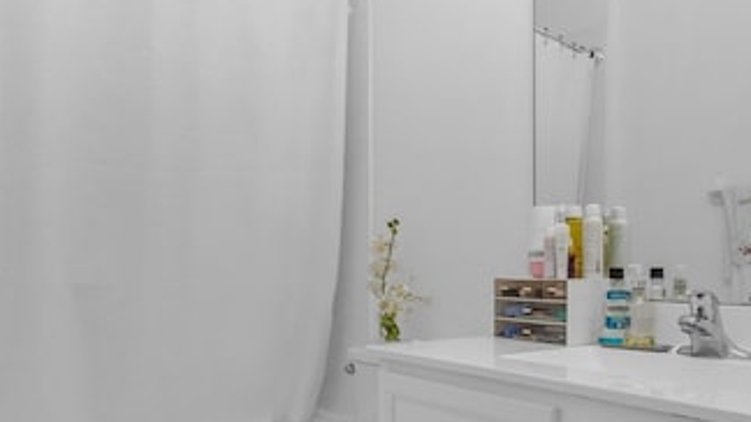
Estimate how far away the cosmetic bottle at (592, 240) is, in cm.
147.1
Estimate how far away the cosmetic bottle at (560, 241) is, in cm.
148.7
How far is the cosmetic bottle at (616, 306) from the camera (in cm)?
142.8
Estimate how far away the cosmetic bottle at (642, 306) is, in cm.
140.1
